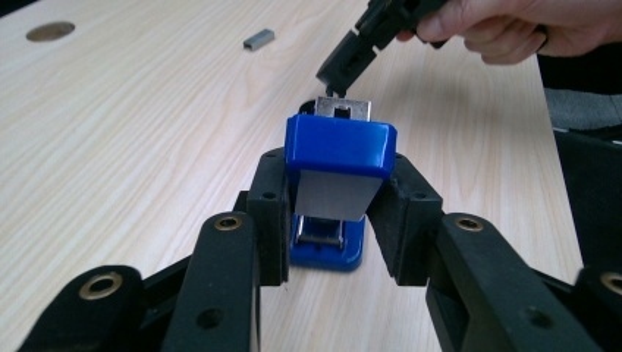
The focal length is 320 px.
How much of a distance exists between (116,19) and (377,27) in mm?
341

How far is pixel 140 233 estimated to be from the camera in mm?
192

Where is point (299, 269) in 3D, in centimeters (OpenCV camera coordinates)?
(-0.6, 5.2, 17.8)

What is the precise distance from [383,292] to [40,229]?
0.208 meters

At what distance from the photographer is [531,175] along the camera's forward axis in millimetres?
222

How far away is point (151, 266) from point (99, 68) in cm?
23.4

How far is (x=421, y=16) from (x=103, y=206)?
0.229 meters

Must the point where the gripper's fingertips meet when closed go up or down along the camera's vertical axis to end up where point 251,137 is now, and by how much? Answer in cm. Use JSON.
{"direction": "up", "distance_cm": 3.2}

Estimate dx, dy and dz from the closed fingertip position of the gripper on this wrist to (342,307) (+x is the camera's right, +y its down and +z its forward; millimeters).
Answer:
(6, 66, 53)

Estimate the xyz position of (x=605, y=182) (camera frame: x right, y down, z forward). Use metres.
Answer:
(0.223, 0.005, 0.240)

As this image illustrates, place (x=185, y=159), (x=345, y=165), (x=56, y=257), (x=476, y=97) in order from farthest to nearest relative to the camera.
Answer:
(x=476, y=97), (x=185, y=159), (x=56, y=257), (x=345, y=165)

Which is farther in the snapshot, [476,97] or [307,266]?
[476,97]

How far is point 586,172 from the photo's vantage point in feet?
0.812

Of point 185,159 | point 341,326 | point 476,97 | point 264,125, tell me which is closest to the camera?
point 341,326

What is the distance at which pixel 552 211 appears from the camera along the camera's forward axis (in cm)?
20.3

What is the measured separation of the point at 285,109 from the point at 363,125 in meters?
0.195

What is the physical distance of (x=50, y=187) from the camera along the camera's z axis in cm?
21.5

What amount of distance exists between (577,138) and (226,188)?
0.983 feet

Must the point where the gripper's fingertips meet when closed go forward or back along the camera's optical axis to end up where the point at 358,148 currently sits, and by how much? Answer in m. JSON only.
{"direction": "back", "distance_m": 0.032}

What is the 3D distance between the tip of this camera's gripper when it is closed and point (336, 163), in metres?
0.033

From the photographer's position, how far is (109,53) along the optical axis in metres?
0.325

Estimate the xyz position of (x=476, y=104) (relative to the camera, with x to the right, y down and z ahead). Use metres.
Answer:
(0.142, -0.062, 0.273)

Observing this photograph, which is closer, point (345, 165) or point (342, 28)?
point (345, 165)

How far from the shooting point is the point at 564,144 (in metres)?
0.270

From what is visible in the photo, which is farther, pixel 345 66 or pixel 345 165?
pixel 345 66

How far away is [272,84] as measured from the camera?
0.290 m

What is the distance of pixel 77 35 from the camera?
1.145 ft
